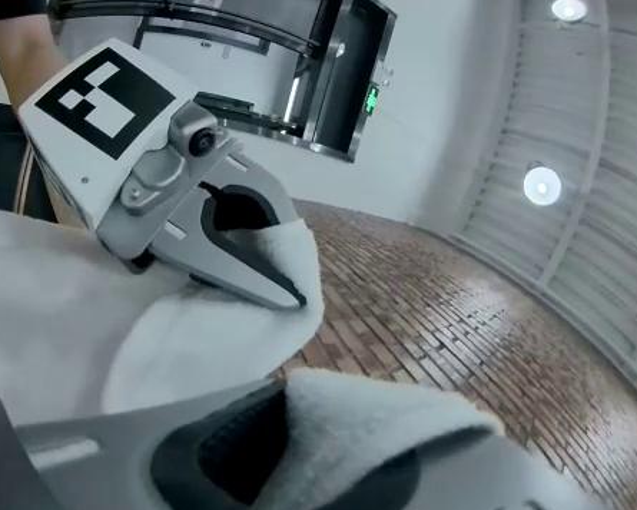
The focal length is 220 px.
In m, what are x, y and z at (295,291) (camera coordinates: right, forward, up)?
(-0.015, 0.138, -0.024)

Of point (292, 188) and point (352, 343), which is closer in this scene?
point (352, 343)

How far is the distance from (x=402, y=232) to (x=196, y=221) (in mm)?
2471

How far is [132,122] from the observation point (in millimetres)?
72

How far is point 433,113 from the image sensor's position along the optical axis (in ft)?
8.570

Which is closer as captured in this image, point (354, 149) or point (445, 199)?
point (354, 149)

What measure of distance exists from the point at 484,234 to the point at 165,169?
4168mm

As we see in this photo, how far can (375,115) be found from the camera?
2289 mm

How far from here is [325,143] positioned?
2.256 metres

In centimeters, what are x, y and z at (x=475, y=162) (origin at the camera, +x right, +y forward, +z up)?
(287.2, 341.2, 170.4)

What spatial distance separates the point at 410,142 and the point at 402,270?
230.1cm

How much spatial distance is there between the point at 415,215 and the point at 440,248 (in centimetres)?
112.0

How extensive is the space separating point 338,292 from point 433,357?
1.155 feet

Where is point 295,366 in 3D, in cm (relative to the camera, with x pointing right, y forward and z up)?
(-4.3, 39.4, -22.1)

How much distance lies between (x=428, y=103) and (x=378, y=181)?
1.343 m

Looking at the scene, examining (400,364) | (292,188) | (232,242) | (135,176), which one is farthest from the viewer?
(292,188)

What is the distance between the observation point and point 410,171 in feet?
9.414

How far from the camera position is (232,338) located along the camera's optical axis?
4.49 inches

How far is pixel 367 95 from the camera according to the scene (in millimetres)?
2081

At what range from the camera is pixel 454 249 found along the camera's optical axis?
106.30 inches

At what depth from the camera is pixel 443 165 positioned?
3.100m

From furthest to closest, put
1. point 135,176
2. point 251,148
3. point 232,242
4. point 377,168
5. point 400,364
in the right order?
point 377,168 → point 251,148 → point 400,364 → point 232,242 → point 135,176

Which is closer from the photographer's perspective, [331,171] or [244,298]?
[244,298]
